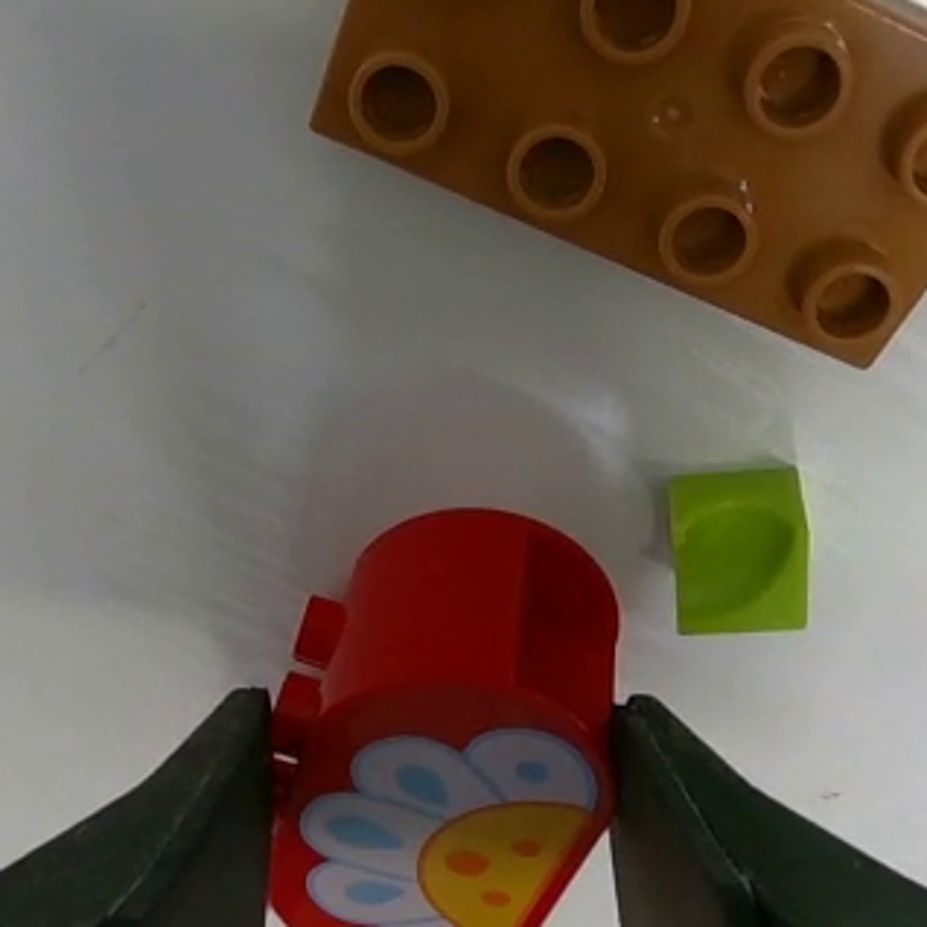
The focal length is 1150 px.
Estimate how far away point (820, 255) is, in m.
0.113
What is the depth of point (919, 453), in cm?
13.7
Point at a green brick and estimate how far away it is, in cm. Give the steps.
Location: (741, 523)
Endpoints: (735, 473), (747, 630)
Size in pixels = √((747 − 735)² + (630 − 473)²) = 157 px
Actual size ≈ 1.9 cm
Distance from the camera = focal length × actual size ÷ size in pixels = 1150 × 1.9 ÷ 157 = 13.9 cm
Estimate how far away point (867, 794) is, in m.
0.176
